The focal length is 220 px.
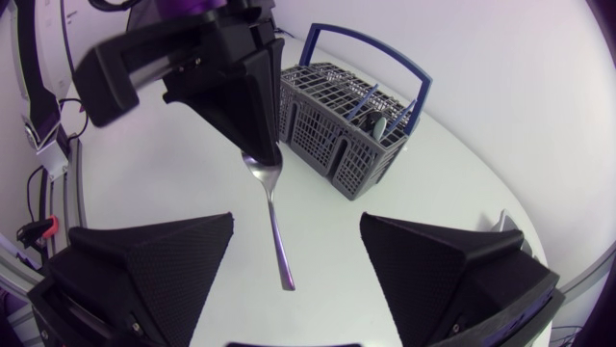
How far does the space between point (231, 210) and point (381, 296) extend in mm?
240

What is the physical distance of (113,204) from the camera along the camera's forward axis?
249mm

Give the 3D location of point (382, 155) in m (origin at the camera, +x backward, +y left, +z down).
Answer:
(-0.257, -0.103, -0.008)

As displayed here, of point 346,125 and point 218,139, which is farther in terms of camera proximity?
point 218,139

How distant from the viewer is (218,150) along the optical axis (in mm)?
365

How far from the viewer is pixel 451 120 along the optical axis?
57.2 centimetres

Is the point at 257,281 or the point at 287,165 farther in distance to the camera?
the point at 287,165

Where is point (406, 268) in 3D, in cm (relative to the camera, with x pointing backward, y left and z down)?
(-6.2, -3.7, 3.6)

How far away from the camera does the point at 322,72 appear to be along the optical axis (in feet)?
1.206

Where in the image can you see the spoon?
[274, 226]

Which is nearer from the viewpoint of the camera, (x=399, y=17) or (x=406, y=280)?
(x=406, y=280)

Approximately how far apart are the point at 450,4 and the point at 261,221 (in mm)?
736

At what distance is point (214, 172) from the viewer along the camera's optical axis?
333 millimetres

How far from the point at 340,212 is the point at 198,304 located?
0.275 meters

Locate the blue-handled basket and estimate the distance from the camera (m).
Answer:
[336,135], 0.301 m

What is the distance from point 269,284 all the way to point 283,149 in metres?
0.233

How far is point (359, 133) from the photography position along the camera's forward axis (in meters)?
0.265

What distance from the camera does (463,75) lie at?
1.570ft

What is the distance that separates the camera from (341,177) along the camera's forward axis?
1.090 ft
